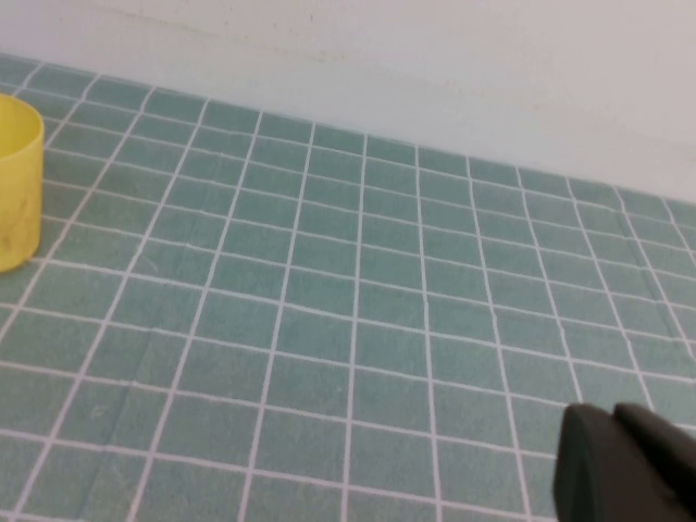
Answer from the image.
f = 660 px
distance from camera to the yellow cup near (16,179)	36.4cm
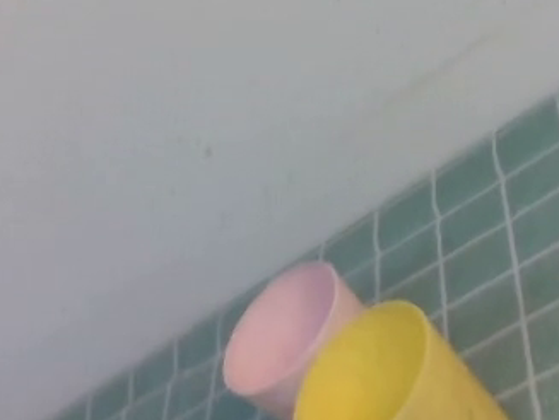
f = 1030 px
distance from camera to the pink cup near (286,337)	58.9cm
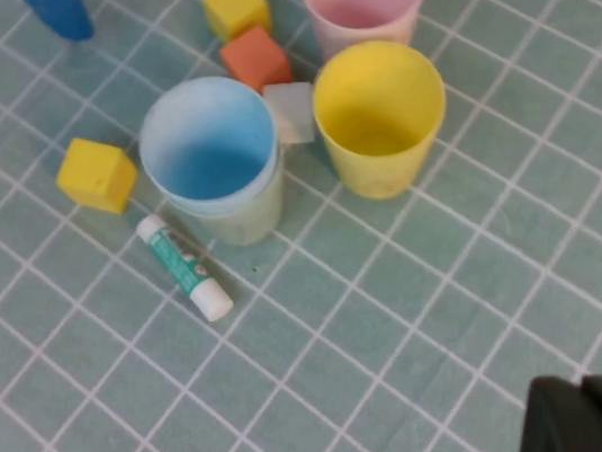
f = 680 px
distance from camera to the spot at (227,152)	44.2cm
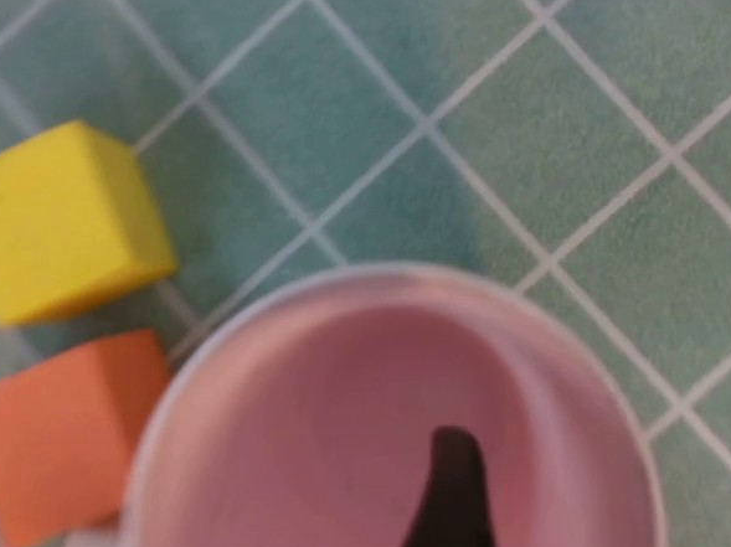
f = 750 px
distance from camera to the round tapered pink plastic cup near (394,428)	21.0cm
